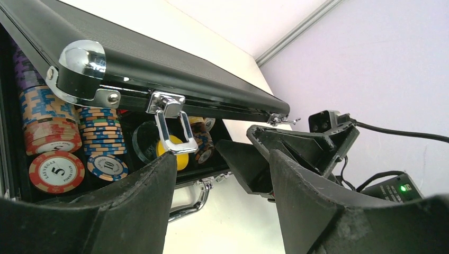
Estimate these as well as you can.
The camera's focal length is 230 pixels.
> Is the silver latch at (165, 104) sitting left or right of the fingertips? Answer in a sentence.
For alignment with the silver latch at (165, 104), the direction of travel is left.
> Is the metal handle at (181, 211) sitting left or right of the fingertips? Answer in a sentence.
For alignment with the metal handle at (181, 211), the direction of travel is left.
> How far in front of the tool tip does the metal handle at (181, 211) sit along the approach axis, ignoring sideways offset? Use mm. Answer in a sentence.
Only counting the approach direction, the metal handle at (181, 211) is forward of the fingertip plane by 19 millimeters.
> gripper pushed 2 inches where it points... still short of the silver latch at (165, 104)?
Nope
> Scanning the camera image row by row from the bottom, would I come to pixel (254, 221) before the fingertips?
Yep.
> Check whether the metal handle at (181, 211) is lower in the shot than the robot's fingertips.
Yep.
